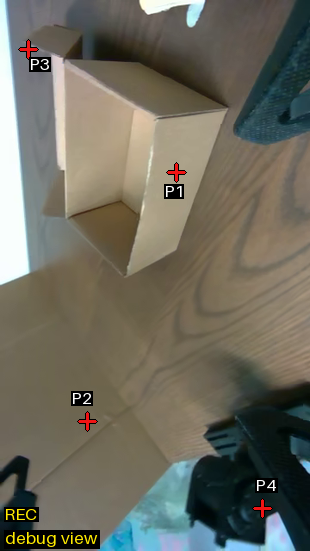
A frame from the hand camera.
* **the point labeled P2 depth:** 83.4 centimeters
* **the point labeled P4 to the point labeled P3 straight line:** 72.4 centimeters
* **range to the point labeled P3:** 45.6 centimeters
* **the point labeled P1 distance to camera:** 27.7 centimeters
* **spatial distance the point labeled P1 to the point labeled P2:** 80.4 centimeters
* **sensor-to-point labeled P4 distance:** 30.2 centimeters
